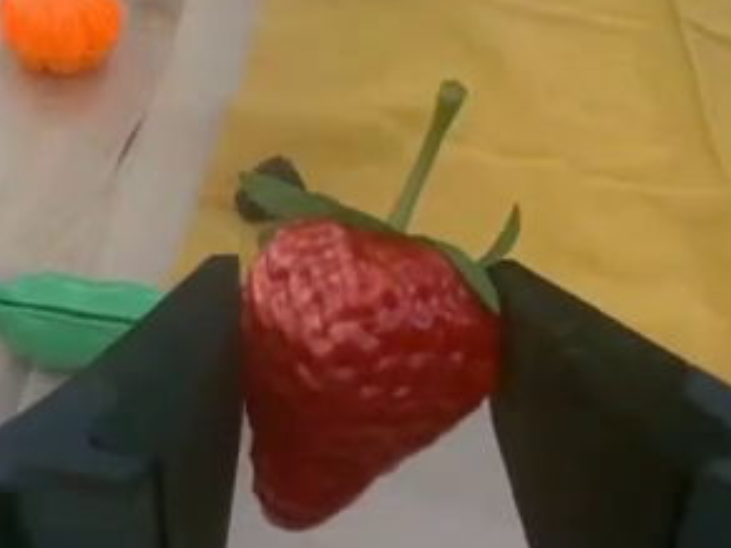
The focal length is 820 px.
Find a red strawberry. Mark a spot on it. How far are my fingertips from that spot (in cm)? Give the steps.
Where the fingertips would meet: at (352, 317), depth ≈ 10.9 cm
Red strawberry: at (368, 348), depth ≈ 9.2 cm
Ahead = object depth − fingertip depth = 9.2 − 10.9 = -1.7 cm
Right of the fingertips ≈ 0.0 cm
Down from the fingertips ≈ 0.1 cm
Total distance = √(ahead² + right² + down²) = √((-1.7)² + 0.0² + 0.1²) = 1.7 cm
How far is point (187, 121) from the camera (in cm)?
34.9
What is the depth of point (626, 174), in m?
0.36
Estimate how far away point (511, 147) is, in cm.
36.1
